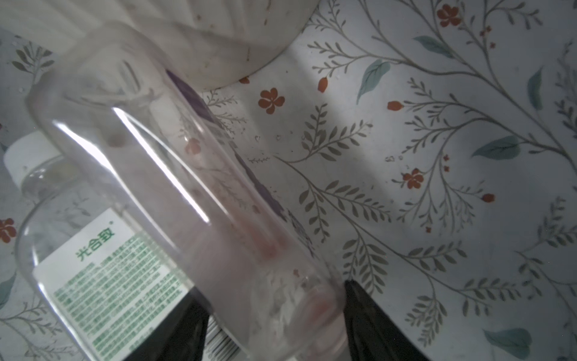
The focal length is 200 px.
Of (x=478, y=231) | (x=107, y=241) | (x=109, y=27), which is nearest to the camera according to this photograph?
(x=109, y=27)

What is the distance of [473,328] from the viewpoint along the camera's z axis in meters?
0.132

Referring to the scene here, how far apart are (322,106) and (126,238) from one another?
0.129m

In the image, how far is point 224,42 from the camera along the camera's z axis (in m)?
0.094

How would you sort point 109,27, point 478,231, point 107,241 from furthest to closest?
point 478,231
point 107,241
point 109,27

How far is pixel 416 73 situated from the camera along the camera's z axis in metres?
0.135

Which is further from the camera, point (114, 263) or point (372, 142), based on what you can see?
point (372, 142)

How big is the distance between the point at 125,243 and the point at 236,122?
8.7cm

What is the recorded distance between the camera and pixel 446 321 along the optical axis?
13.2cm

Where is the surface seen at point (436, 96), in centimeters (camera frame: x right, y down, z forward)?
(10.5, -5.0, 13.5)

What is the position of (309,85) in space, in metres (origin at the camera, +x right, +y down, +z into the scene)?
(0.020, -0.058, 0.136)

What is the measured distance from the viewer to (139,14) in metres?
0.066

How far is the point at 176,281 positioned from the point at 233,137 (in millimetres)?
83

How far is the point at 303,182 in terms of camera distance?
135mm

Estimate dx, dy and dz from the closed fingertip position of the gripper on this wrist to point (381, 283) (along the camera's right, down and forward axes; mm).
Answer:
(67, 15, 38)

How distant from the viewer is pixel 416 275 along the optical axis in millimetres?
133

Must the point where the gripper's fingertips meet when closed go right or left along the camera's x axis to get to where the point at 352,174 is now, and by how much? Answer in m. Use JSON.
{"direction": "right", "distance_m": 0.048}

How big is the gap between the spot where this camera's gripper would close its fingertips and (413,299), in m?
0.098

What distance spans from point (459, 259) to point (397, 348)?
108 millimetres

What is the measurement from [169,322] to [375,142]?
13.8 cm

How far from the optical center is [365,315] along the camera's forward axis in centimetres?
7.7

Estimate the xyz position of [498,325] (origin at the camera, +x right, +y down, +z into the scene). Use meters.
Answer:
(0.143, 0.090, 0.131)

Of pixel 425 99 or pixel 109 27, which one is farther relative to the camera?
pixel 425 99

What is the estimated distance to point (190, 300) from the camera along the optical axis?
70mm

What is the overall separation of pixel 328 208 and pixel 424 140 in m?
0.076

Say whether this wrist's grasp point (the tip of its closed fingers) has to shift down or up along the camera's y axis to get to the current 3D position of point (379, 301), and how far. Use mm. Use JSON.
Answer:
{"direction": "down", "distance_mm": 26}

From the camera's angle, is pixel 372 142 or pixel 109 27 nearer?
pixel 109 27
